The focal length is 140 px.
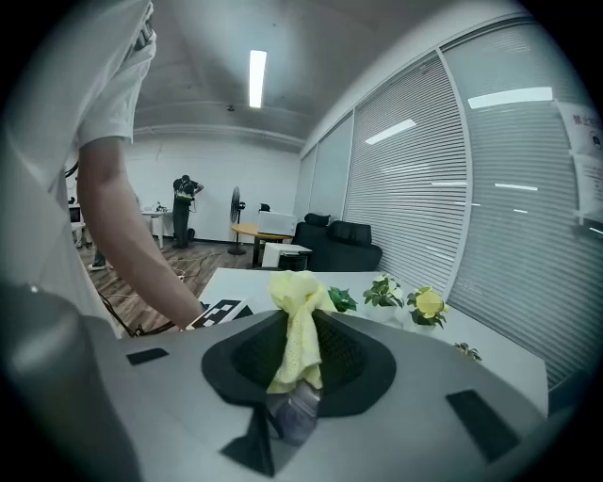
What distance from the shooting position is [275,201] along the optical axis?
11.507 feet

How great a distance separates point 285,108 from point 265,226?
254.4 cm

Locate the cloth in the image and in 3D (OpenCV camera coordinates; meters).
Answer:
[300,332], at (0.001, 0.071, 0.096)

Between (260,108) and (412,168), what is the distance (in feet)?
10.420

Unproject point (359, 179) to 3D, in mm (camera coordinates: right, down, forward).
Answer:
(582, -578, 1259)

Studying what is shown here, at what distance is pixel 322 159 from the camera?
2.152 m

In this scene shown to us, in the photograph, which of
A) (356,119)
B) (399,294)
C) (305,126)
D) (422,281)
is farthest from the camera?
(305,126)

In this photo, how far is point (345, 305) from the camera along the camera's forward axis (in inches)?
13.45

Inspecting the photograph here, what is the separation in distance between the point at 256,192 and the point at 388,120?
3091 mm

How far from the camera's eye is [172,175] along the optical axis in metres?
2.710

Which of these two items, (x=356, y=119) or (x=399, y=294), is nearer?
(x=399, y=294)

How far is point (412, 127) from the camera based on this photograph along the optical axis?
2.220 feet

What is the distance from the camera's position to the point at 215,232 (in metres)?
3.246

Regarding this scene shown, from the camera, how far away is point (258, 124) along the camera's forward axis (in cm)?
280.8

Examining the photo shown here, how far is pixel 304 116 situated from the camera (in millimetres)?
2392

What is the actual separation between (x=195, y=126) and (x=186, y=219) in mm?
2337

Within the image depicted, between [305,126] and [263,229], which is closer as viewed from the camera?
[263,229]

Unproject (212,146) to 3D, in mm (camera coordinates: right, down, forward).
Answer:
(-2171, -2314, 2854)
